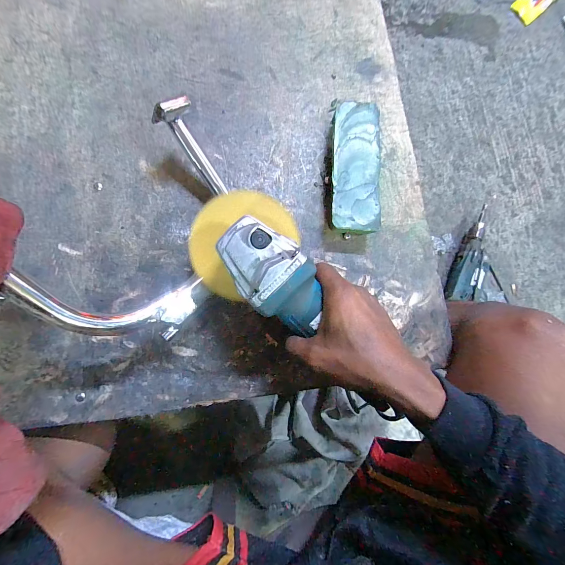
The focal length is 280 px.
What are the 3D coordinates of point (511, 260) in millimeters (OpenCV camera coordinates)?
(739, -72, 901)

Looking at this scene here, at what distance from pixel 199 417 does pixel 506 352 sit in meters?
0.694

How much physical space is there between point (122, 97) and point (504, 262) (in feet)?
3.543

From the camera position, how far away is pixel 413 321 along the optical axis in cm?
38.0

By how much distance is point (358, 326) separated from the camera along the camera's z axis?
237 mm

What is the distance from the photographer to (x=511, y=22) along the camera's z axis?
3.588 feet

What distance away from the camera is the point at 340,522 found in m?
0.357

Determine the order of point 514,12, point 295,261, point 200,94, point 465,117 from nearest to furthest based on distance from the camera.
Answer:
point 295,261 < point 200,94 < point 465,117 < point 514,12

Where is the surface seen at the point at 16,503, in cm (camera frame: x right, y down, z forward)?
(-17.8, 14.8, 18.7)

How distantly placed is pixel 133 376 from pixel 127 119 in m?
0.342

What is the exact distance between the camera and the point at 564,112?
1.041m

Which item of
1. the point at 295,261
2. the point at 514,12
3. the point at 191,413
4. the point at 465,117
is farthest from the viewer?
the point at 514,12

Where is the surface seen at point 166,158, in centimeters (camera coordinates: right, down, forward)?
(-15.5, -16.7, 37.6)

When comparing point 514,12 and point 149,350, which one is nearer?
point 149,350

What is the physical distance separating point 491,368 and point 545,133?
3.820 feet

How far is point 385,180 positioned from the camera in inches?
15.84

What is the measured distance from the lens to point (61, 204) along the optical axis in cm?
35.7

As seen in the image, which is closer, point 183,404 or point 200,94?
point 183,404

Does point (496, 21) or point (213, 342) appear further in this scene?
point (496, 21)

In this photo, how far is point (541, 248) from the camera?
36.12 inches

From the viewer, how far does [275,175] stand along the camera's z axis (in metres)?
0.386

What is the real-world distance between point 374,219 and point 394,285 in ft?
0.315

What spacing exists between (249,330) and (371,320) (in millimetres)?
167
